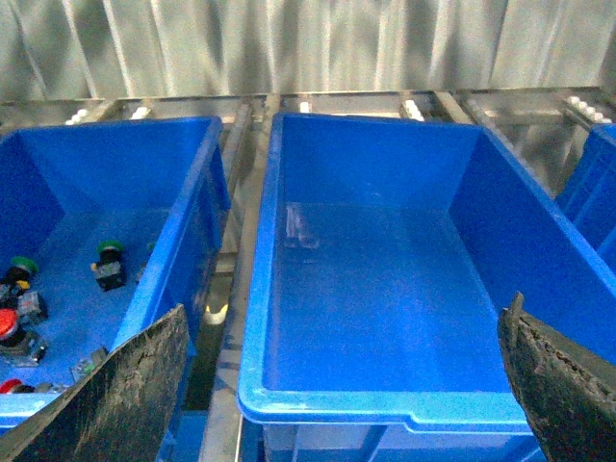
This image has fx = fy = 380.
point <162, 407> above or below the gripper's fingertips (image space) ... Below.
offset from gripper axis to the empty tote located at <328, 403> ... Right 0.2 inches, down 5.8 inches.
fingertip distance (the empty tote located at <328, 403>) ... 6.6 inches.
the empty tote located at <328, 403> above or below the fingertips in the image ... Below.
